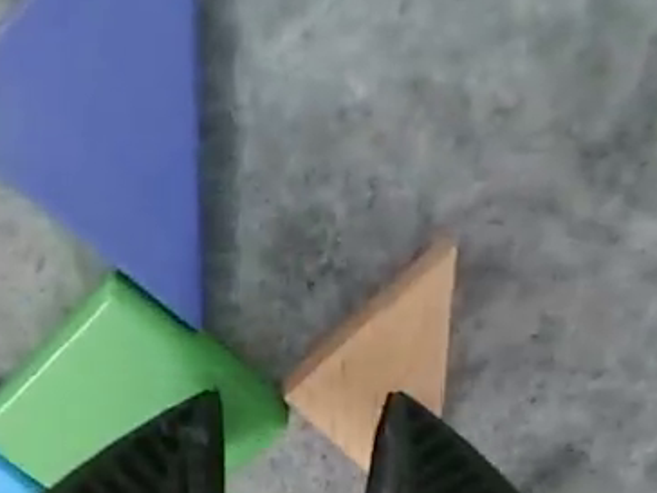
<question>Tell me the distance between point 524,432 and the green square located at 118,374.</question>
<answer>6.6 centimetres.</answer>
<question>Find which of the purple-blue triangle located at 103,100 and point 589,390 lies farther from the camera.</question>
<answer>Point 589,390.</answer>
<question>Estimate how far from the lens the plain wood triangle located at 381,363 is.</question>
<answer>12.1 centimetres.</answer>
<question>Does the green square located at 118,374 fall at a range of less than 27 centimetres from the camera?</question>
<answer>Yes.</answer>
